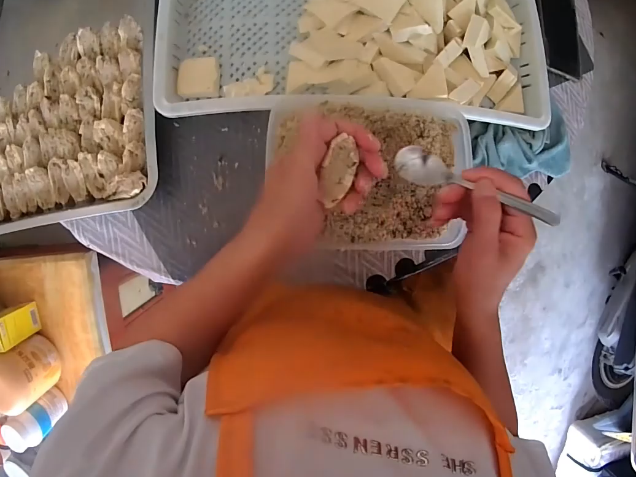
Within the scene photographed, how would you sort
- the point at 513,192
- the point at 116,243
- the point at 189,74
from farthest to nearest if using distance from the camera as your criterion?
the point at 116,243 → the point at 189,74 → the point at 513,192

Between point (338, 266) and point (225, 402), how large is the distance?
26.3 centimetres

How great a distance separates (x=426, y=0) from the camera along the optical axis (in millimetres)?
349

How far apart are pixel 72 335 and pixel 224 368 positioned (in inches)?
20.03

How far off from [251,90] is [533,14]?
0.383 meters

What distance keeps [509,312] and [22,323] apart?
4.724 feet

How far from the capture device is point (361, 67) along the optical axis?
0.391 meters

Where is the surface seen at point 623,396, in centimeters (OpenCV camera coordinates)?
(109.1, 50.2, 90.9)

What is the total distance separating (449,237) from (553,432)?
1.537m

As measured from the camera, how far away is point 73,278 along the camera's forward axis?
55.2 cm

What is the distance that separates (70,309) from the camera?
1.822 feet

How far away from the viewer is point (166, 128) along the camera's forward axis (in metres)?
0.408

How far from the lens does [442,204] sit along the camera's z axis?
0.969ft

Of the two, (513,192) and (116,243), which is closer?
(513,192)

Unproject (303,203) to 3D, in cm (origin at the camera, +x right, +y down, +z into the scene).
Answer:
(-1.1, -2.7, 28.4)

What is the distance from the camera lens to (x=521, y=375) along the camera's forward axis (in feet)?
4.160

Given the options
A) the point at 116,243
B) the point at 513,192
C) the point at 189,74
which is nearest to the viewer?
the point at 513,192

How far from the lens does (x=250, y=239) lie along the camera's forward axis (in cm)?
29.3

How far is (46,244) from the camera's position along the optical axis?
1065 mm

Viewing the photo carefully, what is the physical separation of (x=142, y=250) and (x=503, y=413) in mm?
460

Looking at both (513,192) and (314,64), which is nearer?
(513,192)

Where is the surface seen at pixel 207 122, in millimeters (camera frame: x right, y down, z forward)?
(-126, -138, 413)
